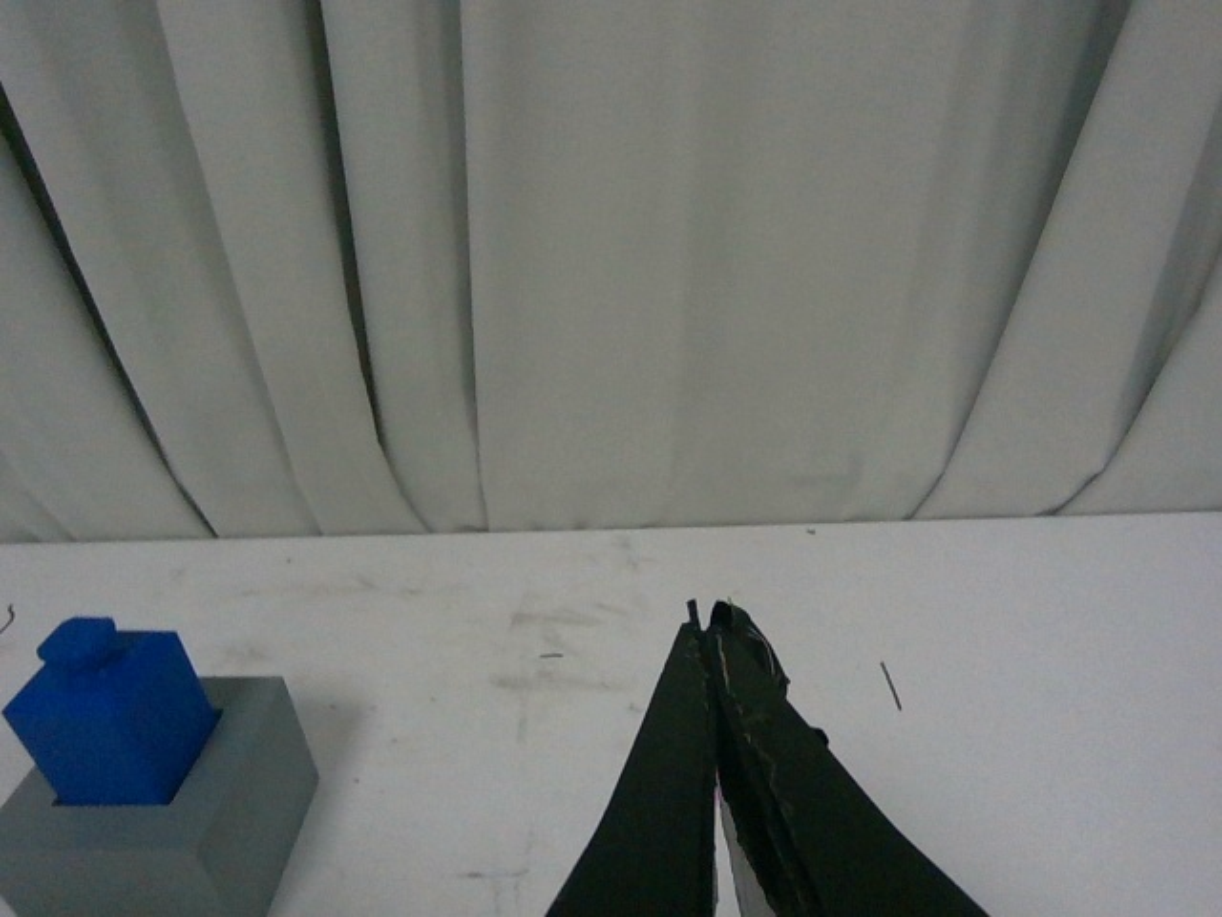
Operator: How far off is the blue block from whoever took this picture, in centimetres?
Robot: 27.7
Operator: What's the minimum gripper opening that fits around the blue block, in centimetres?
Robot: 7.2
